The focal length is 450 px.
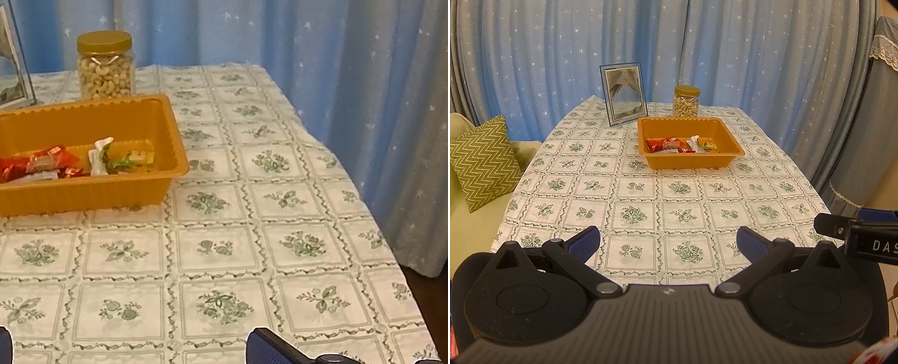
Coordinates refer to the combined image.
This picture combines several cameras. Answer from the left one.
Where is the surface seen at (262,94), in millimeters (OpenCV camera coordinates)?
(79, -171, 872)

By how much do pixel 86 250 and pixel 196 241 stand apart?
123 millimetres

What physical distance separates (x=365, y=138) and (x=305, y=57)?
25.8 cm

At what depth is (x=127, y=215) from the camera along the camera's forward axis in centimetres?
53.9

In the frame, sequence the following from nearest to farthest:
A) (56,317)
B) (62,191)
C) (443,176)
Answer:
(56,317) → (62,191) → (443,176)

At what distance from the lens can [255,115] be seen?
0.784 metres

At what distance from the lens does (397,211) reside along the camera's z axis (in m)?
1.504

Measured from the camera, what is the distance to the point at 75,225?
517 millimetres

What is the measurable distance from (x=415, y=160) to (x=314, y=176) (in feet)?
2.997

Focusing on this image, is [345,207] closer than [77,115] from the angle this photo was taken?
Yes

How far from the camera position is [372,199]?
1425 millimetres

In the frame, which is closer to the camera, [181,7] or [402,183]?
[181,7]

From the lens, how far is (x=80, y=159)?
2.063 feet

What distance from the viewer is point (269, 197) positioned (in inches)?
23.13

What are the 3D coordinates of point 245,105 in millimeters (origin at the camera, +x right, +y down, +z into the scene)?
(41, -140, 818)

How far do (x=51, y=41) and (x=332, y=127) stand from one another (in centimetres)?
77.6

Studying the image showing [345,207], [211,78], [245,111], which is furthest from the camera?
[211,78]

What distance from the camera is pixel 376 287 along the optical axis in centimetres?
45.7

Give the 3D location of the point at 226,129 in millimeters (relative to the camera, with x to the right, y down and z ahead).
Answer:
(5, -85, 736)

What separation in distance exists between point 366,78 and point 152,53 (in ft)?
1.755

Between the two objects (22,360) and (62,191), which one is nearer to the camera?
(22,360)

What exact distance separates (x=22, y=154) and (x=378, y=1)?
2.824ft

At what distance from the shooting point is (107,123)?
661 millimetres
